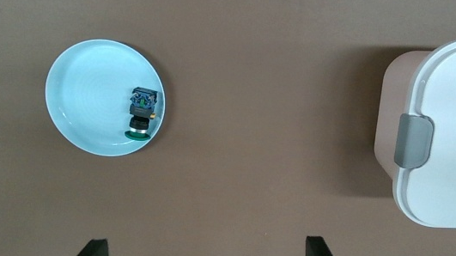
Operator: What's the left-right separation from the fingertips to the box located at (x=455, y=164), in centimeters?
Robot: right 28.0 centimeters
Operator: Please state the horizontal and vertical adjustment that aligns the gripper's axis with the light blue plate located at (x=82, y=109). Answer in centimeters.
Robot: left 23.0 centimeters; up 4.2 centimeters
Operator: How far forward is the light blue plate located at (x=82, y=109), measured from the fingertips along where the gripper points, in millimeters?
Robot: 376 millimeters
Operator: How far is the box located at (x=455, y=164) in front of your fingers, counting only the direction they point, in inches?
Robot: 9.1 inches
